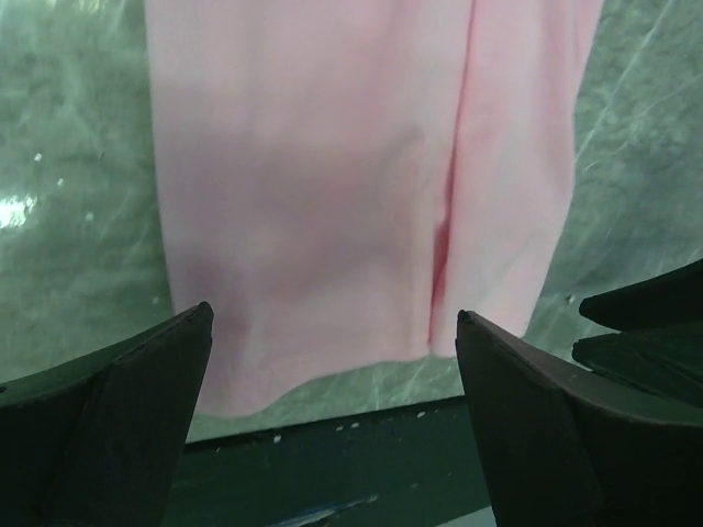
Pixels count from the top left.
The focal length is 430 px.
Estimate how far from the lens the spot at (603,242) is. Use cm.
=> 32.9 cm
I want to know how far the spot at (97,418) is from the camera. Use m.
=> 0.082 m
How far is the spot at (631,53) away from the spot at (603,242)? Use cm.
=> 13.2 cm
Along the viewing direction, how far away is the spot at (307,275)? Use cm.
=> 22.0 cm
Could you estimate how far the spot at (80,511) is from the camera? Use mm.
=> 80 mm
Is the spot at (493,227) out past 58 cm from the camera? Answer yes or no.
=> no
